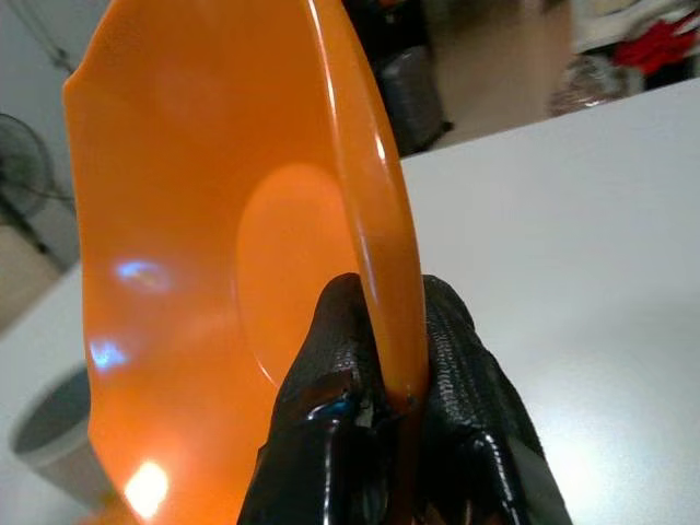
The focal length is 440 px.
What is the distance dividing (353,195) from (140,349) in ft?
0.531

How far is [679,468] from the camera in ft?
0.681

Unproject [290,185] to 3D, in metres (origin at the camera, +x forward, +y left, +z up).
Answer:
(0.145, 0.020, 0.023)

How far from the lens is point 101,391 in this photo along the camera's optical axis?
187 millimetres

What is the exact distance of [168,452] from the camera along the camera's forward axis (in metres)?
0.178

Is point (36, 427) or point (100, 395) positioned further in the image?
point (36, 427)

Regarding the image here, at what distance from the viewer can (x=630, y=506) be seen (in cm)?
20.3

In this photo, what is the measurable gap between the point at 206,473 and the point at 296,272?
9.0 cm

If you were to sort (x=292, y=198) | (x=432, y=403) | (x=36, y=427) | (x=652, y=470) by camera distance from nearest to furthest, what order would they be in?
(x=432, y=403), (x=292, y=198), (x=652, y=470), (x=36, y=427)

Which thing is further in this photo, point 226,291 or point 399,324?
point 226,291

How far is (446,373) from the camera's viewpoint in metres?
0.061

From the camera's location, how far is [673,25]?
125.0cm

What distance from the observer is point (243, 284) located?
0.177m

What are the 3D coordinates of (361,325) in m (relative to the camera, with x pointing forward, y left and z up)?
(0.067, -0.002, -0.010)

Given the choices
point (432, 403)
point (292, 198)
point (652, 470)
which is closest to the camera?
point (432, 403)

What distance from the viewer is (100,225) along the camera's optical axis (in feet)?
0.585

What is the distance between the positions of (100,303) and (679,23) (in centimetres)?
161.4

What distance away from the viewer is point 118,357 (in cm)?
18.7

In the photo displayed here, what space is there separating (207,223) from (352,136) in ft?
0.414

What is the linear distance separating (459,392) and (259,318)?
0.124m

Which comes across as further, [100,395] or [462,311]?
[100,395]

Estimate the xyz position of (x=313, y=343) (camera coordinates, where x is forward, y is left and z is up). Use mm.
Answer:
(67, 6, -13)

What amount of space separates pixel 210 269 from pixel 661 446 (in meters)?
0.230
